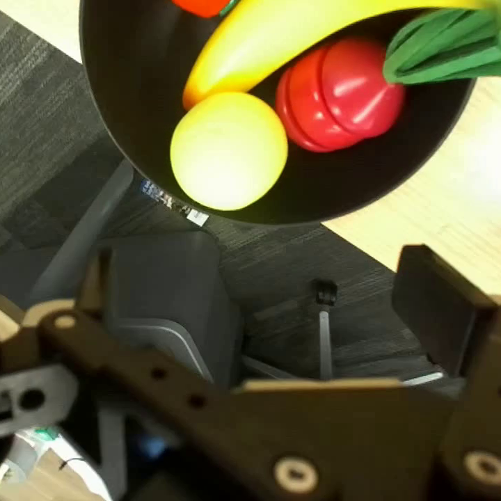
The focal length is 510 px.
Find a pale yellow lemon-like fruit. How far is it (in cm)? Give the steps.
Position in the image: (228, 151)
Edge pixels: (185, 194), (271, 108)
Size in the image = sqrt((271 - 185)^2 + (194 - 108)^2) = 122 px
True size ≈ 6.4 cm
Depth = focal length * true size / size in the image = 510 * 6.4 / 122 = 26.8 cm
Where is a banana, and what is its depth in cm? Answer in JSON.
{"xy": [280, 39], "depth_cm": 24.4}
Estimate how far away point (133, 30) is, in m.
0.276
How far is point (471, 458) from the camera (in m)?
0.069
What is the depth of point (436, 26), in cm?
21.0
